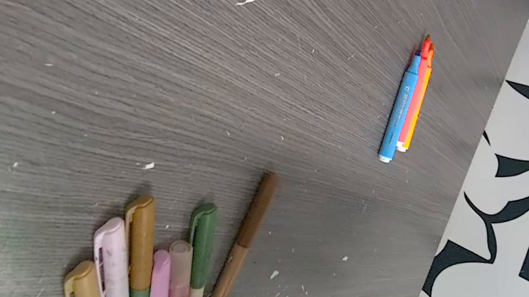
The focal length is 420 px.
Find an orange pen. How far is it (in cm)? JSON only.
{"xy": [428, 46], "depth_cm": 47.7}
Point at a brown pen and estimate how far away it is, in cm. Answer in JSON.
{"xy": [81, 289], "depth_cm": 23.1}
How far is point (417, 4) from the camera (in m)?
0.45
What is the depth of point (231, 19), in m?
0.27
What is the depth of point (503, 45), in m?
0.72
